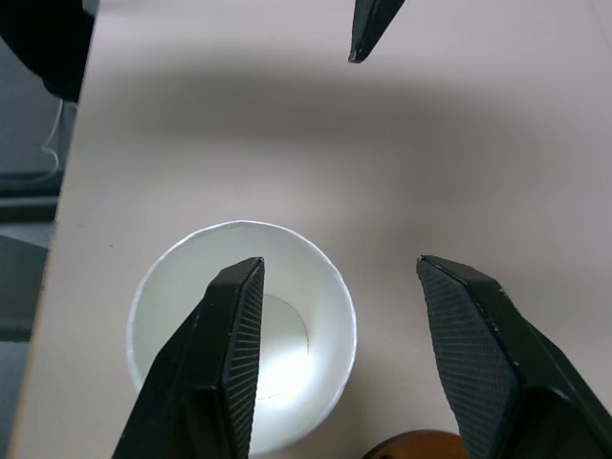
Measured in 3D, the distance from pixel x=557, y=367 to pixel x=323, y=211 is 17.7 cm.
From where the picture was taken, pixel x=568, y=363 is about 6.2 cm away.
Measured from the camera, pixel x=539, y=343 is 6.4 cm away.
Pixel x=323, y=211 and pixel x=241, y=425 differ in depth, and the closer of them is pixel x=241, y=425.
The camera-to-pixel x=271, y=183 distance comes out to 23.7 cm.
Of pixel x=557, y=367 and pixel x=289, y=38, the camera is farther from pixel x=289, y=38.
